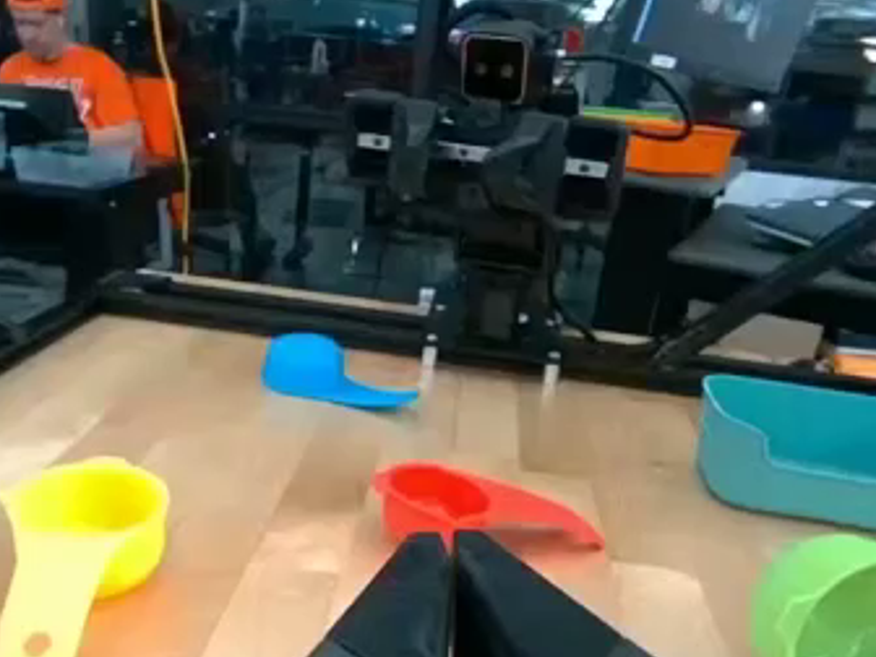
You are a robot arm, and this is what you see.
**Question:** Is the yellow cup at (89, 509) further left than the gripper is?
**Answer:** yes

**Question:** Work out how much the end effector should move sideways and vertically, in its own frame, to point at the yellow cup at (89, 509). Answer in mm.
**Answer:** Shift 147 mm to the left and 132 mm down.

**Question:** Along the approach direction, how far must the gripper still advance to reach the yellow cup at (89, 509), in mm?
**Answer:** About 283 mm, forward only.

